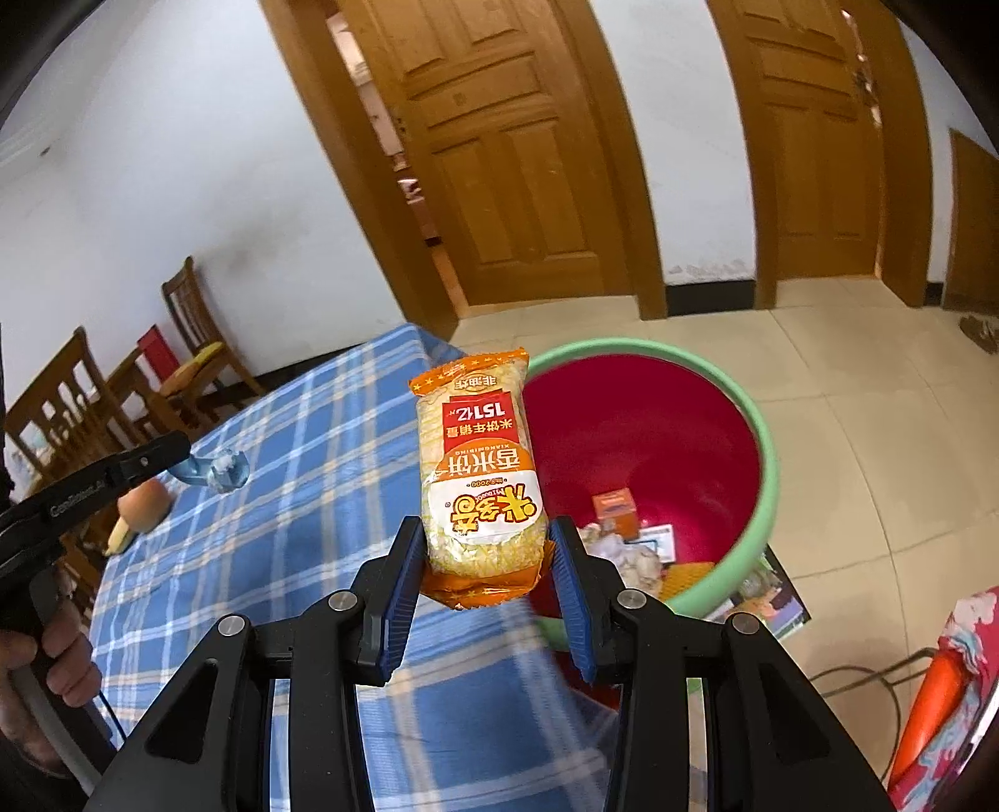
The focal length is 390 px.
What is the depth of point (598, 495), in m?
0.445
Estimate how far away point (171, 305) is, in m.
1.476
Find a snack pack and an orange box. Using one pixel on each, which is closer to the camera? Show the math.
Snack pack: pixel (480, 495), depth ~ 11.6 cm
Orange box: pixel (615, 506), depth ~ 41.7 cm
Comparison: 11.6 < 41.7
Closer to the camera: snack pack
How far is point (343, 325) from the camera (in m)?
1.562
